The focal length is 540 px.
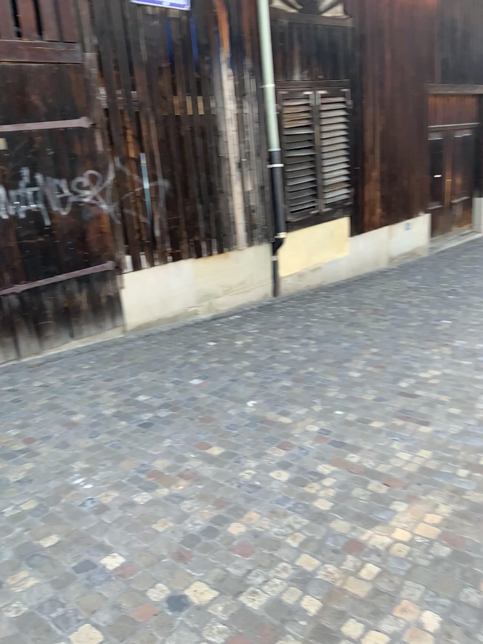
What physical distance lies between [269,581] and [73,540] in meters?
0.92

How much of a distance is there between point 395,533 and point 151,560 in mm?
1100

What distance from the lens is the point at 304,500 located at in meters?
2.72

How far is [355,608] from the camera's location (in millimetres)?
2010

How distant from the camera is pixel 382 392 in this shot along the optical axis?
4.16m

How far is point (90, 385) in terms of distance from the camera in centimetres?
447

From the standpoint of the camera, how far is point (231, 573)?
2.20 meters

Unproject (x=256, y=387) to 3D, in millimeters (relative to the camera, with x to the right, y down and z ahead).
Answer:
(114, 542, 4316)

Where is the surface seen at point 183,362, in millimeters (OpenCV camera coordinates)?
(-546, 391, 4973)

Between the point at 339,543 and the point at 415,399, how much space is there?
6.08ft

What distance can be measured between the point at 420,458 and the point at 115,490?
1.73m

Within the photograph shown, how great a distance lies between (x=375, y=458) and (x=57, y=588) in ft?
6.01

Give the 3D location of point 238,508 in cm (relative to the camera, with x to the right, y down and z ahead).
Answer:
(-2, 94, 267)

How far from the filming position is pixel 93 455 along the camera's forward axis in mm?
3258

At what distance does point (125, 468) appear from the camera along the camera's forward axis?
3092mm

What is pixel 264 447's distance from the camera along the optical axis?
3.30m

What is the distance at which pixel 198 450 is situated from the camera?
3.29 meters
